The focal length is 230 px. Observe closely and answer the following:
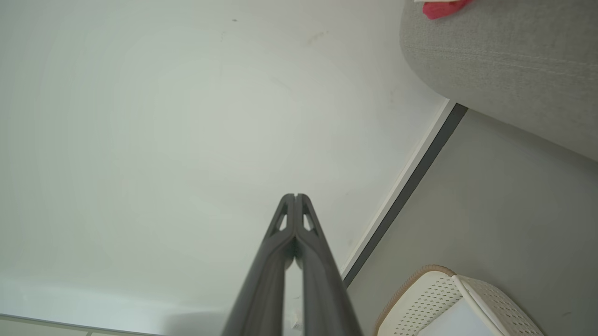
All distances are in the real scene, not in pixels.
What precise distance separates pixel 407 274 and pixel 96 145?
2.928ft

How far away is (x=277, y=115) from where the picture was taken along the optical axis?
54.9cm

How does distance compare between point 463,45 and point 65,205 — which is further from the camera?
point 65,205

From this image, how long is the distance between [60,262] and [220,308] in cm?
59.8

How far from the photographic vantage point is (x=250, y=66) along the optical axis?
1.602 ft

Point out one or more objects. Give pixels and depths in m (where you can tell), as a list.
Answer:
- clothing (441, 7)
- seat (504, 60): 0.190 m

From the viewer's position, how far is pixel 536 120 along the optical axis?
0.20 metres

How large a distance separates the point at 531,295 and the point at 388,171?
0.40 meters

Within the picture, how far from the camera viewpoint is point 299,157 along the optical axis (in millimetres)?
613

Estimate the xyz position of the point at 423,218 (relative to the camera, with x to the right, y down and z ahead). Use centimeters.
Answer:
(35.6, 9.8, 64.2)

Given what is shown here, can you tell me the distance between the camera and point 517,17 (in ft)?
0.55

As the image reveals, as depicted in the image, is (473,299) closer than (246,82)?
Yes

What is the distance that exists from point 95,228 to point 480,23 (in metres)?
0.98

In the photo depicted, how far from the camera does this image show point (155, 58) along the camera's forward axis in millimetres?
465

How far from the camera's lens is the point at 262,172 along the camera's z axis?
0.63 meters

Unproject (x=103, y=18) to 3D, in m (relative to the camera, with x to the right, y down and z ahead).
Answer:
(-0.373, -0.318, 0.418)

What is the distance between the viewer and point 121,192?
0.63 meters

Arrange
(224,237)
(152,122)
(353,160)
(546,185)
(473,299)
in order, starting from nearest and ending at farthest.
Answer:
(473,299) < (546,185) < (152,122) < (353,160) < (224,237)
